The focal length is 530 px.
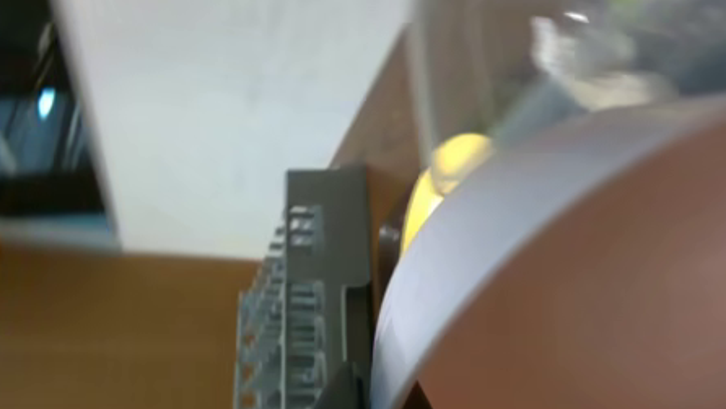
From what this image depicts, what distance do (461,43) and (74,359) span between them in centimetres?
101.6

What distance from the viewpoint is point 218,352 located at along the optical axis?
1.098 meters

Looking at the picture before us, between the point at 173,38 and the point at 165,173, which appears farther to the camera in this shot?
the point at 165,173

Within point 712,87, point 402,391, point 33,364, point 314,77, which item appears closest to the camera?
point 402,391

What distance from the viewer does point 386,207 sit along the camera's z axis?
580 mm

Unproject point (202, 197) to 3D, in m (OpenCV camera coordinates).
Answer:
(-0.284, -0.011, 0.936)

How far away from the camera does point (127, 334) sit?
3.445ft

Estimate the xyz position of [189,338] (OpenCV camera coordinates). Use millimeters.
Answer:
(-359, 277, 1089)

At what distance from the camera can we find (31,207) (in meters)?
1.015

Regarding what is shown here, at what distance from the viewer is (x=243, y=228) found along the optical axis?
3.479ft

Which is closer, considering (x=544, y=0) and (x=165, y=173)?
(x=544, y=0)

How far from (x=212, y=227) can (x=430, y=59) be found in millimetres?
867

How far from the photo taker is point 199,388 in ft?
3.461

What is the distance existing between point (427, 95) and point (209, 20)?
0.408 m

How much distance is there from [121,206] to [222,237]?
0.209 m

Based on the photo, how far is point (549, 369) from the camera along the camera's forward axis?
135 mm

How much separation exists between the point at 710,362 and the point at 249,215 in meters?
0.927

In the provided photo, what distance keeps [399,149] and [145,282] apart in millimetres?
776

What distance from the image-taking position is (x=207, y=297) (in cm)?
114.1

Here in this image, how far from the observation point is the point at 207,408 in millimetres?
1043

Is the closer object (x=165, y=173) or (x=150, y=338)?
(x=165, y=173)

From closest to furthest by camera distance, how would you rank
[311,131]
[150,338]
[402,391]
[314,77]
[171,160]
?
[402,391], [314,77], [311,131], [171,160], [150,338]

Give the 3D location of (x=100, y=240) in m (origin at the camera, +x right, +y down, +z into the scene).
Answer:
(-0.552, 0.075, 1.102)
